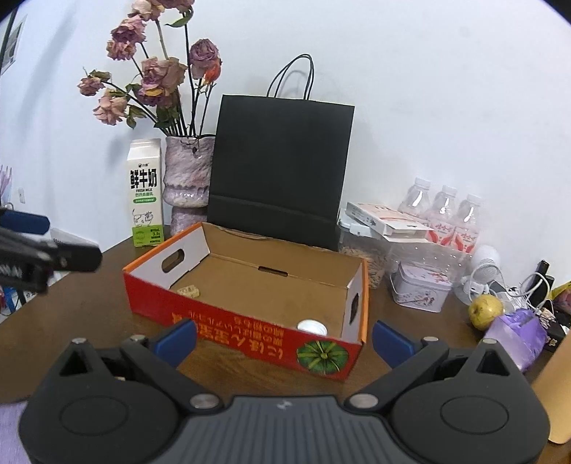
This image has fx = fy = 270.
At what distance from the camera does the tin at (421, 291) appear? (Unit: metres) The camera is 0.444m from the tin at (421, 291).
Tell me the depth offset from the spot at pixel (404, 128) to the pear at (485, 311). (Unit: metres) -0.113m, approximately.
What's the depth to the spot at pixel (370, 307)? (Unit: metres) Estimated at 0.447m.
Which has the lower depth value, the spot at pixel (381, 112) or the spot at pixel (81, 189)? I'd say the spot at pixel (381, 112).
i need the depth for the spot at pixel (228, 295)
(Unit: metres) The spot at pixel (228, 295) sits about 0.434m away.
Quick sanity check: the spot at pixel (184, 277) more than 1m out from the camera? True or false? False.
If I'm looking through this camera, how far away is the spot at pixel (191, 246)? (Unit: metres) Somewhere near 0.490m.
